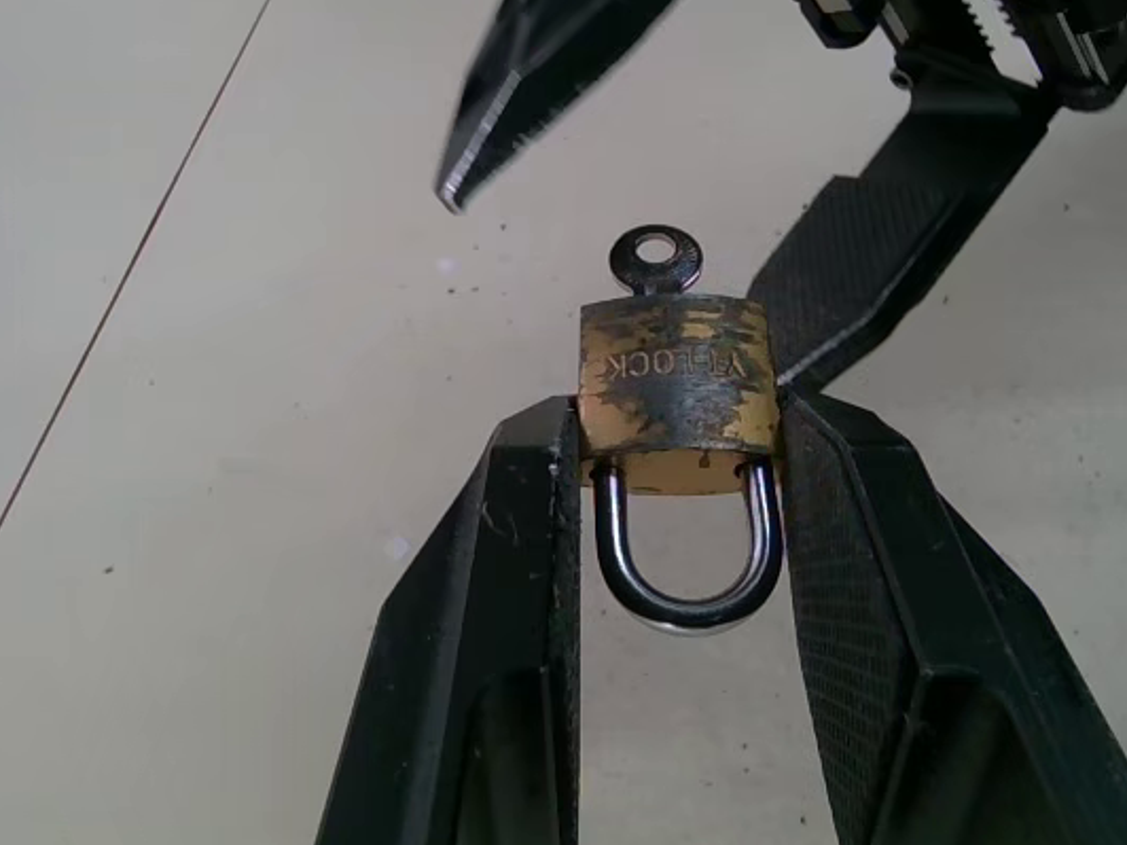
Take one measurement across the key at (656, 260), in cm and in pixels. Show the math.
True size ≈ 1.2 cm
Endpoints: (609, 260), (702, 260)
Size in pixels = 702 - 609 = 93 px
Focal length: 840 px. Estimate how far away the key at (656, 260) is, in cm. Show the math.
Depth = focal length × true size / size in pixels = 840 × 1.2 / 93 = 10.8 cm
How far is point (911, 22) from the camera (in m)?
0.131
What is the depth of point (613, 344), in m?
0.100
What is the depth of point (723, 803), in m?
0.147
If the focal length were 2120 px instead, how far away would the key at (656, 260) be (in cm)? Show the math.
Depth = focal length × true size / size in pixels = 2120 × 1.2 / 93 = 27.4 cm
